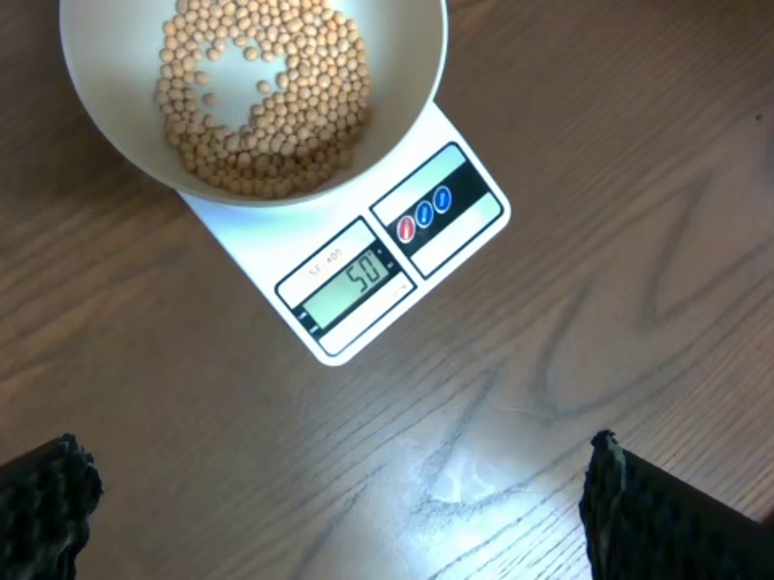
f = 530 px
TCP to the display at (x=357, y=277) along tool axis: 211mm
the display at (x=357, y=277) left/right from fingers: right by 8mm
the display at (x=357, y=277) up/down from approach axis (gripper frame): down by 58mm
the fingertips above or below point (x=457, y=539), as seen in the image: above
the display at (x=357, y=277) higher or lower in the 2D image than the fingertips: higher
